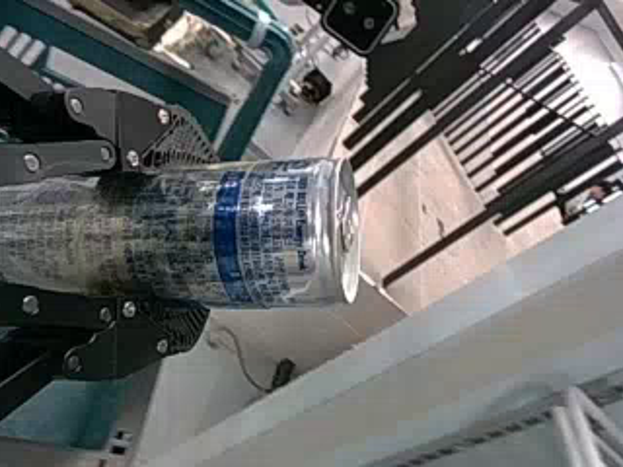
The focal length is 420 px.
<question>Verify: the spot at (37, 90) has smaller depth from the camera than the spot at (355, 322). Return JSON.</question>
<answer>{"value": true}</answer>
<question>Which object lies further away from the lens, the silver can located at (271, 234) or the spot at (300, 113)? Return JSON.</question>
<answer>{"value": "spot at (300, 113)"}</answer>
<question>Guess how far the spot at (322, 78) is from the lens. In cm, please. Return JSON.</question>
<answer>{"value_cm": 309.1}</answer>
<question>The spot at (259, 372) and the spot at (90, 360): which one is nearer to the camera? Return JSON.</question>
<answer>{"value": "spot at (90, 360)"}</answer>
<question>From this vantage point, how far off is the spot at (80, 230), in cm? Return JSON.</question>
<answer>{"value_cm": 15.3}</answer>
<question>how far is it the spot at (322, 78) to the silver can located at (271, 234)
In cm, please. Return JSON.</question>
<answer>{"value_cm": 316.7}</answer>
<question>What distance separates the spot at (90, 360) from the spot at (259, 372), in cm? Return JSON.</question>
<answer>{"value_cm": 141.0}</answer>
